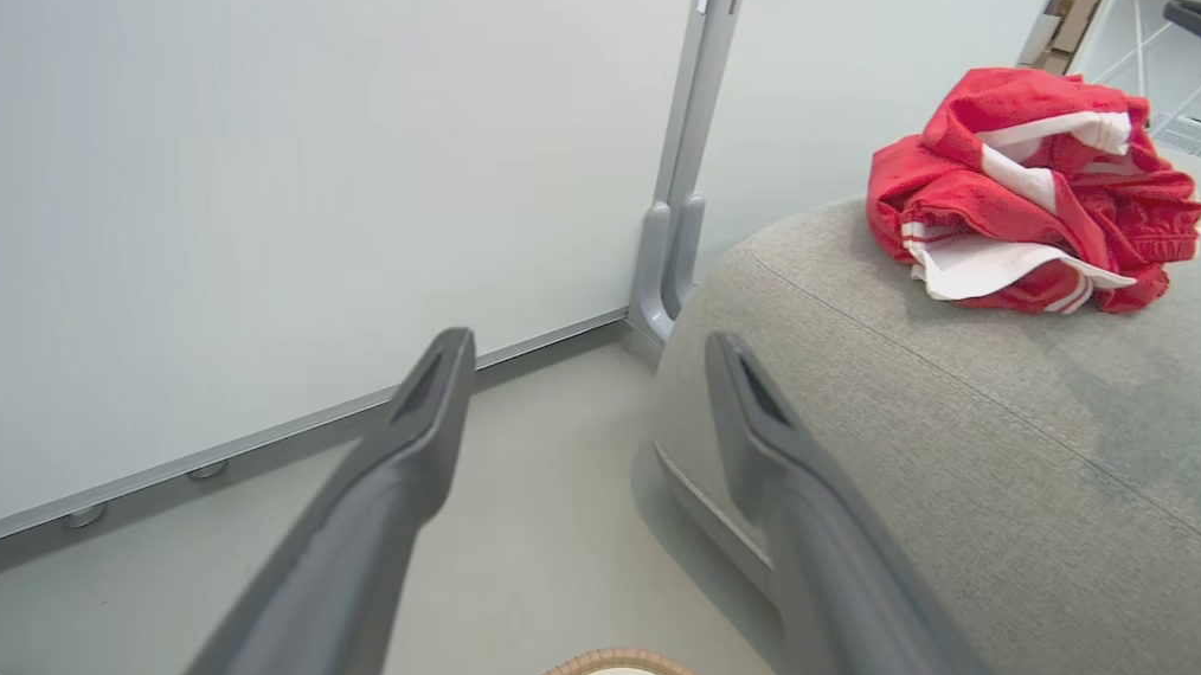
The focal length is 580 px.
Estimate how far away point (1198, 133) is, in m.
2.05
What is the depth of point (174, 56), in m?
0.38
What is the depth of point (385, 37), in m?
0.45
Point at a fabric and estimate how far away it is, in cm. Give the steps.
Position in the image: (1032, 207)
Edge pixels: (1024, 310), (1048, 73)
Span in the image = √((1048 − 1024)² + (310 − 73)²) = 238 px
True span ≈ 15.5 cm
Depth = focal length × true span / span in the image = 580 × 15.5 / 238 = 37.8 cm
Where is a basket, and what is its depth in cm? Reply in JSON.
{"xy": [605, 672], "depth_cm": 36.7}
